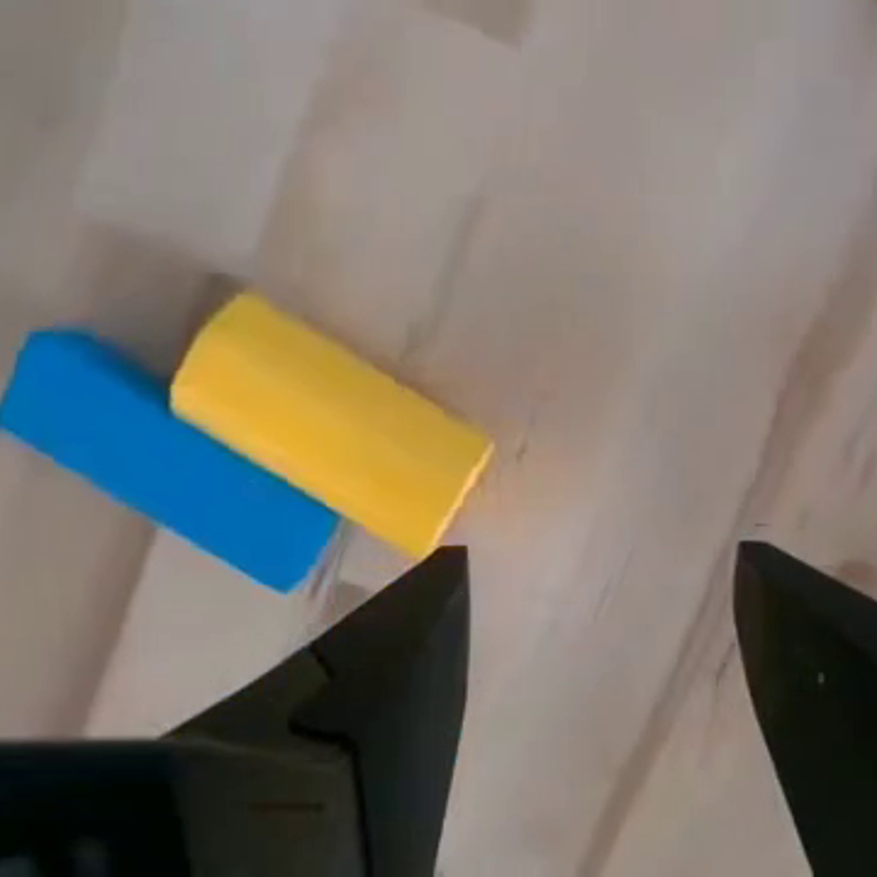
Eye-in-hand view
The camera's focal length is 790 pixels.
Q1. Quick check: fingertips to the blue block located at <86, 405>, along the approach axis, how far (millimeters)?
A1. In the gripper's forward direction, the gap from the tips to the blue block located at <86, 405> measures 63 millimeters.

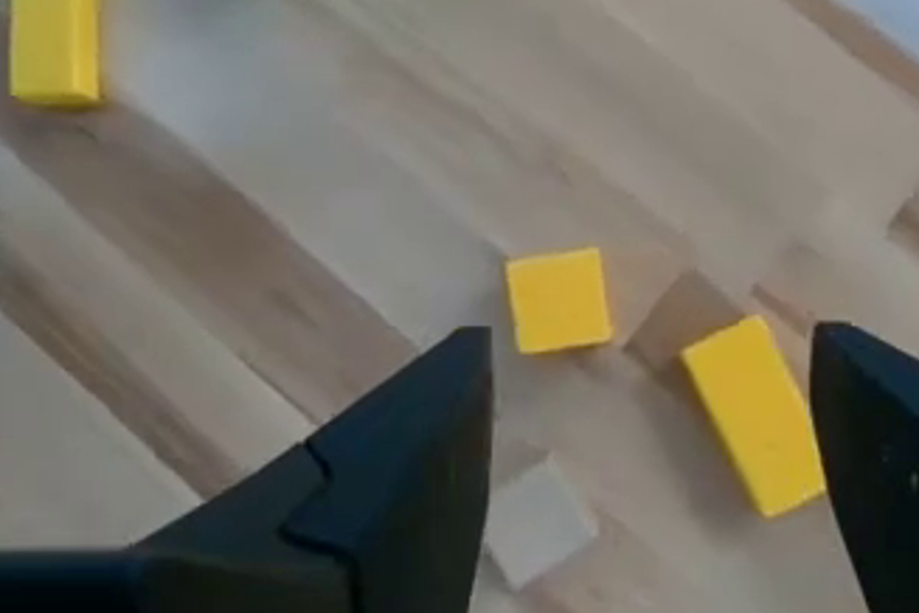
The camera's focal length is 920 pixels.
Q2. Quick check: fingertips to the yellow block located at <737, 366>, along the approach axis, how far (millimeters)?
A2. In the gripper's forward direction, the gap from the tips to the yellow block located at <737, 366> measures 166 millimeters.

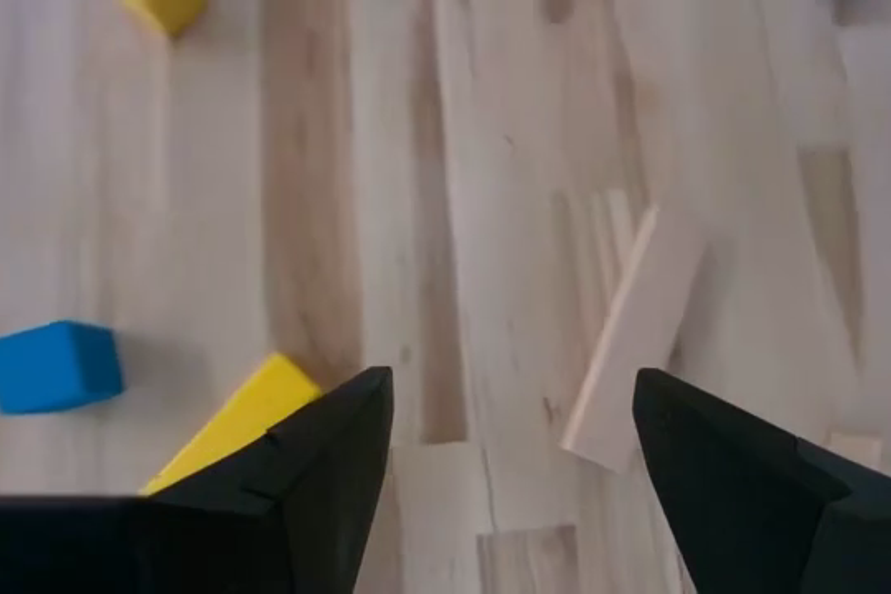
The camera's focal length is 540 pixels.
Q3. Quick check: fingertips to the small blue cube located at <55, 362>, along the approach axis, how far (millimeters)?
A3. In the gripper's forward direction, the gap from the tips to the small blue cube located at <55, 362> measures 84 millimeters.

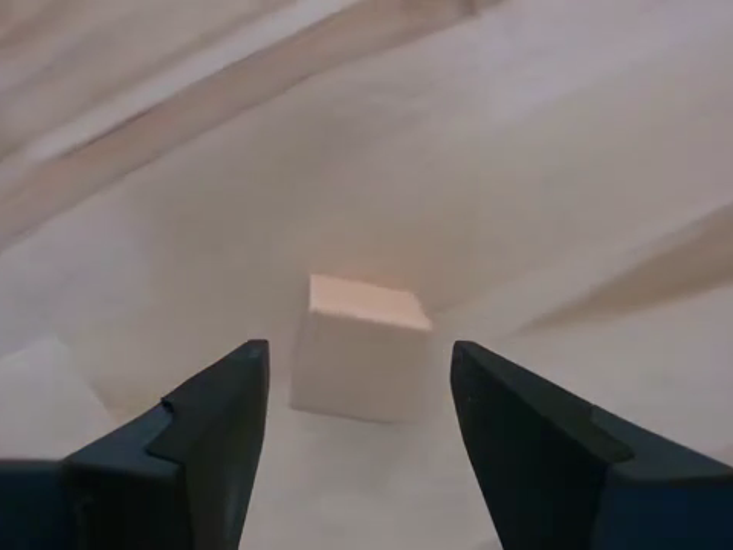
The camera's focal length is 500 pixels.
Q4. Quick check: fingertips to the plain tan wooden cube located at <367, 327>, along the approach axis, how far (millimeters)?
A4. In the gripper's forward direction, the gap from the tips to the plain tan wooden cube located at <367, 327> measures 20 millimeters.

